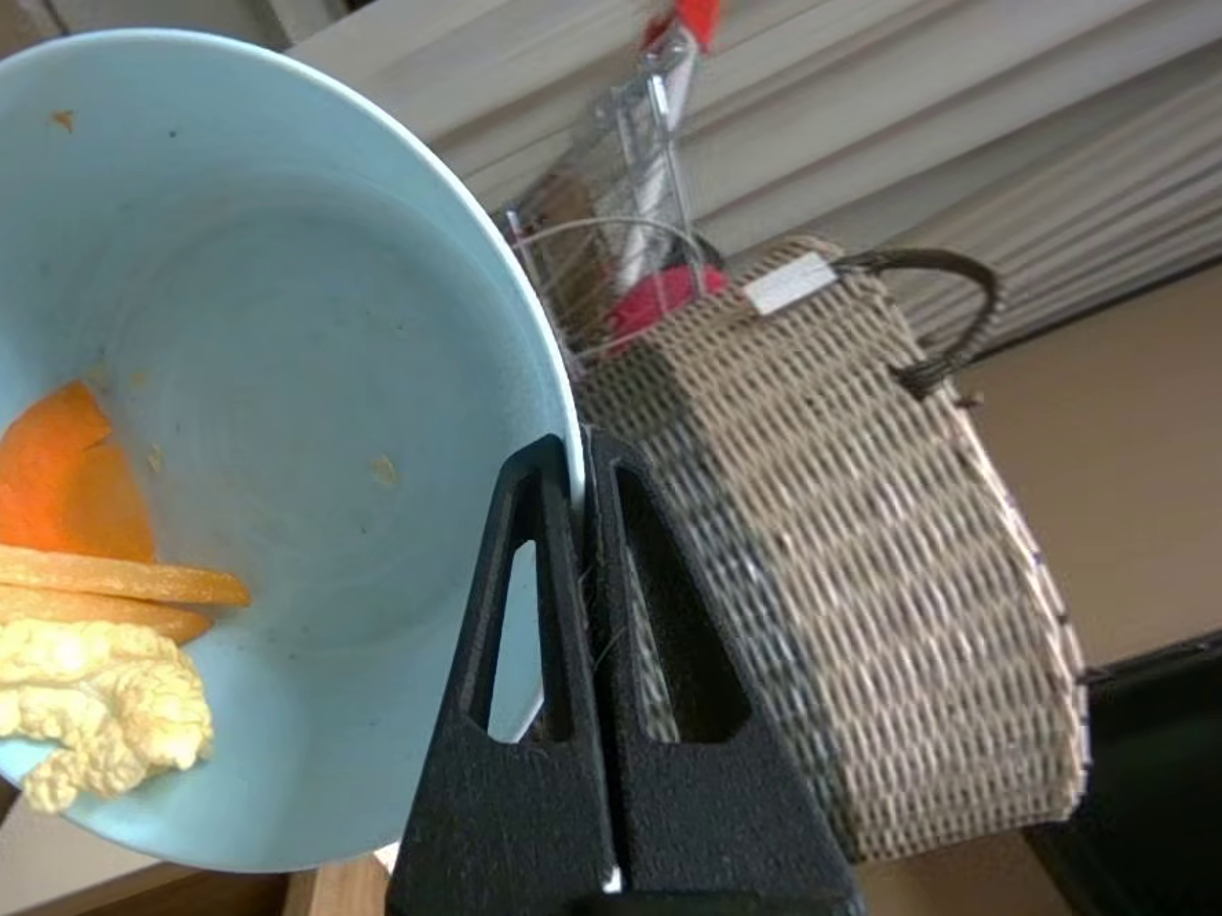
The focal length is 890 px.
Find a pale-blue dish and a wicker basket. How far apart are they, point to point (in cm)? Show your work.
Pale-blue dish: at (159, 223), depth ≈ 16.0 cm
Wicker basket: at (863, 544), depth ≈ 51.3 cm
Difference in the image plane ≈ 28.4 cm
Depth difference = 51.3 - 16.0 = 35.3 cm
Total distance = √(difference in the image plane² + depth difference²) = √(28.4² + 35.3²) = 45.3 cm
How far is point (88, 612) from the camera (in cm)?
16.3
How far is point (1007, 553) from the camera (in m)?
0.50
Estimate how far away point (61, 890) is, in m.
0.58
